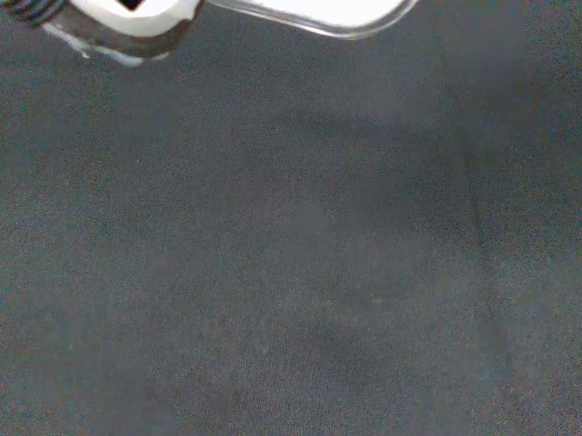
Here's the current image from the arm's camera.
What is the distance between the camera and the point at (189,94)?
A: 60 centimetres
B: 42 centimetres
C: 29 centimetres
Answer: C
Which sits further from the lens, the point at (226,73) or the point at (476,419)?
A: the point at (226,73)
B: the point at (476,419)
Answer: A
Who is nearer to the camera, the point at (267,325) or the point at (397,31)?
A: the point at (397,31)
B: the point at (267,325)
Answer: B
